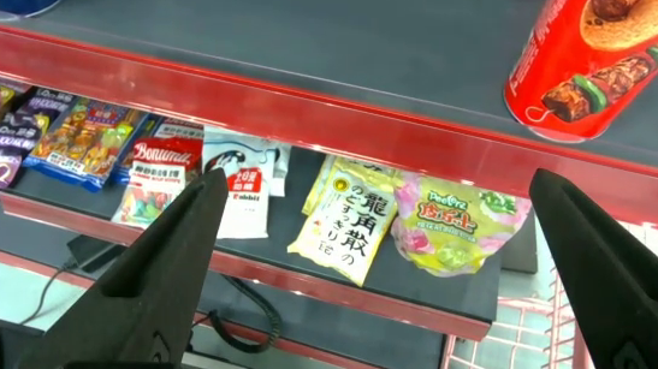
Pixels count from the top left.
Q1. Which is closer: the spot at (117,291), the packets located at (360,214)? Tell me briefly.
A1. Closer: the spot at (117,291)

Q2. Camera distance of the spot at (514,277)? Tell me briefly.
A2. 106.7 centimetres from the camera.

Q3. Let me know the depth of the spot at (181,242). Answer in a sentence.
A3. It's 9.1 centimetres away.

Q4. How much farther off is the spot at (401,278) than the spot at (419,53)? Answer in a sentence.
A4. The spot at (401,278) is farther by 33.7 centimetres.

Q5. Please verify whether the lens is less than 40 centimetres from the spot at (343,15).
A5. yes

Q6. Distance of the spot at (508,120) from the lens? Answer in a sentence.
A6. That's 23.4 centimetres.

